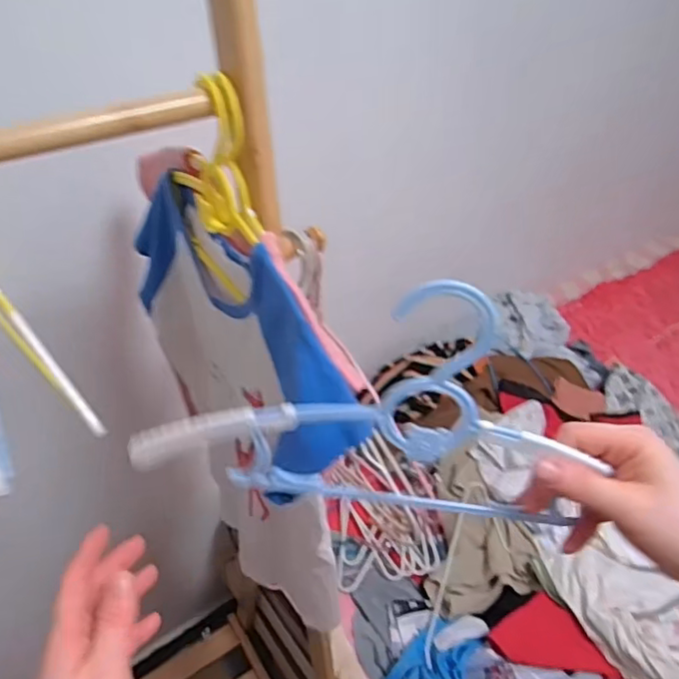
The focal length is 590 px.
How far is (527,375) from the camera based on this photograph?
4.361ft

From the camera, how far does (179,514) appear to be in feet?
4.125

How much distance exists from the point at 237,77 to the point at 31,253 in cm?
49.3

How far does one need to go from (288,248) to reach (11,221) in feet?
1.475

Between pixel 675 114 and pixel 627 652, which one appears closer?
pixel 627 652

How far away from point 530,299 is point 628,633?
0.792 metres

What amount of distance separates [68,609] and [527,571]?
32.55 inches

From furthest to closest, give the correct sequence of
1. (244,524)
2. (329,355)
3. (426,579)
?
(426,579), (244,524), (329,355)

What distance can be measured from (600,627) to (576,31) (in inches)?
60.70

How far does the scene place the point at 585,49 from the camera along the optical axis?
1.677 metres

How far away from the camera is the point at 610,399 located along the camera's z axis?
132.3 centimetres

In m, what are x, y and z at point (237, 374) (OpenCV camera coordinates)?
(-0.111, 0.038, 0.645)

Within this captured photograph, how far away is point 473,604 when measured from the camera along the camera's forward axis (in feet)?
3.188

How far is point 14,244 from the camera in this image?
29.38 inches

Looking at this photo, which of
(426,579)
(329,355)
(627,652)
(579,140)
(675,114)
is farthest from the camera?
(579,140)

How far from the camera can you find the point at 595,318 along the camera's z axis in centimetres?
161.7

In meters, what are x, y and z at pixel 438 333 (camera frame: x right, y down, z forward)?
(0.249, -0.016, 1.489)

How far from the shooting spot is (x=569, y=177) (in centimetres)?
194.3

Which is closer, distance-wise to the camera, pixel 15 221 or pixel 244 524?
pixel 244 524

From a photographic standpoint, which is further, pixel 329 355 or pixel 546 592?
pixel 546 592

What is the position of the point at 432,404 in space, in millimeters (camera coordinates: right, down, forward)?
(194, 136, 1235)

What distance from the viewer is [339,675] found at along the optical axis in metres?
0.956

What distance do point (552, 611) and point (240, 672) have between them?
70.6 cm
